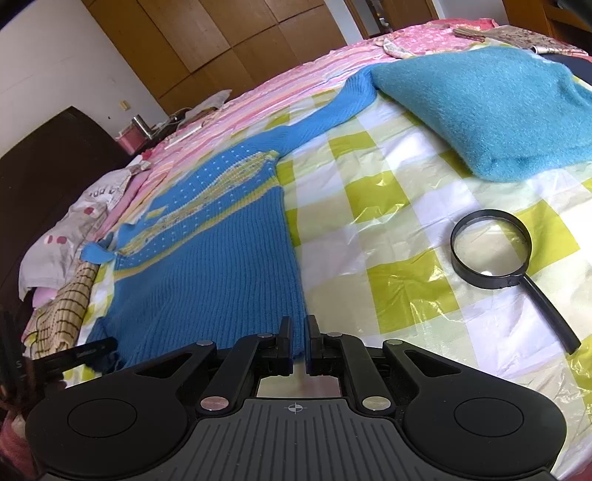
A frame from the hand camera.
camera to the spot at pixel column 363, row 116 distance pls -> Roughly 37.7 cm.
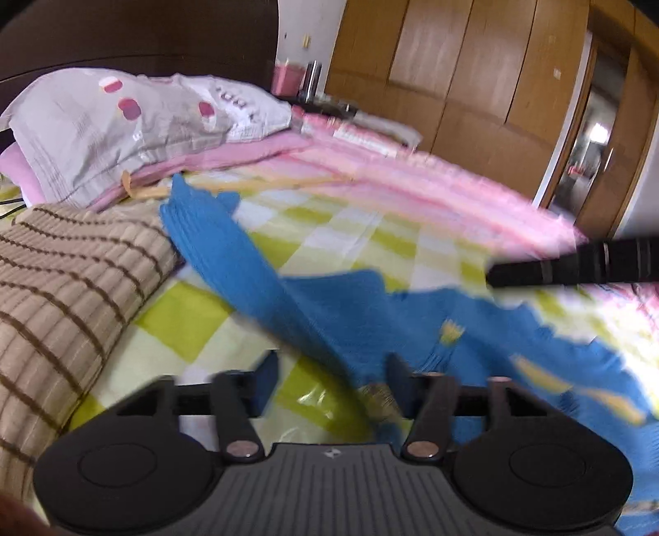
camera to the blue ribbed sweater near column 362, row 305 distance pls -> Roughly 21.3 cm.
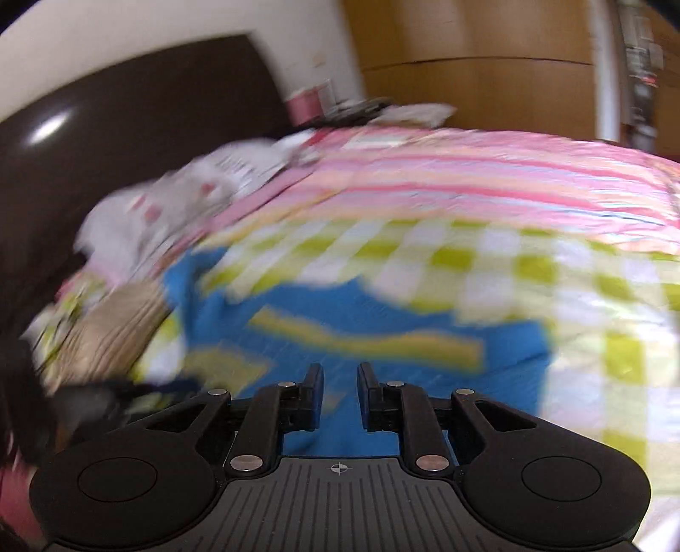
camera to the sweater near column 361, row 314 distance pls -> Roughly 35.7 cm.
